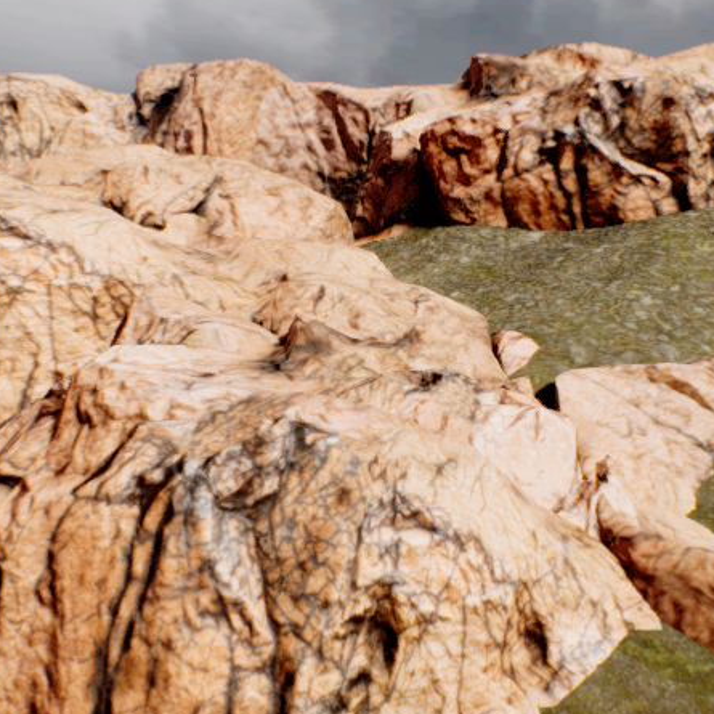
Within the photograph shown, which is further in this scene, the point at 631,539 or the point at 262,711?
the point at 631,539

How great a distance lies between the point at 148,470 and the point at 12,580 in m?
4.51

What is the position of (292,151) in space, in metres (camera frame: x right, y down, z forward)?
(-9.40, -31.25, 76.93)

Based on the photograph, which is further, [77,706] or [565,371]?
[565,371]

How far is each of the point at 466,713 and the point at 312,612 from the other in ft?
15.1

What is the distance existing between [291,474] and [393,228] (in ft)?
151

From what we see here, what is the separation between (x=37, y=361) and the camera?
28.2 metres

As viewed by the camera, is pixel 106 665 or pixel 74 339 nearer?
pixel 106 665

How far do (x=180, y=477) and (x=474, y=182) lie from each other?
1731 inches

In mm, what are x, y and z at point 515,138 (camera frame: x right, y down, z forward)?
(15245, -20923, 46015)

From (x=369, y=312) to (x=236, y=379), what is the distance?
9.46 meters

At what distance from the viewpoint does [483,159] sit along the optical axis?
48436 millimetres

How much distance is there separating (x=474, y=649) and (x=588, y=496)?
7728mm

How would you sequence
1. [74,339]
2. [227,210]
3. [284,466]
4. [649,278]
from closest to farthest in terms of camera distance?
[284,466] < [74,339] < [649,278] < [227,210]

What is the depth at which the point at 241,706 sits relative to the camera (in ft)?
39.9

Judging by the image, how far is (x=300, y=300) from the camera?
96.1 feet

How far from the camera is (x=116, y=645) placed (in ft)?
43.5

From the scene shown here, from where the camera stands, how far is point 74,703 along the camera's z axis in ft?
44.7

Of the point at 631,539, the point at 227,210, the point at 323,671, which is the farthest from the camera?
the point at 227,210

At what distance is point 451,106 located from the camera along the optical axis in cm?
6472

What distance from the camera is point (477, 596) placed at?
12.9 m

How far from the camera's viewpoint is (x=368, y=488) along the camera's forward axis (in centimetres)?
1308

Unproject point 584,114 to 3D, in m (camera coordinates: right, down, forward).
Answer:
(20.80, -22.12, 42.93)
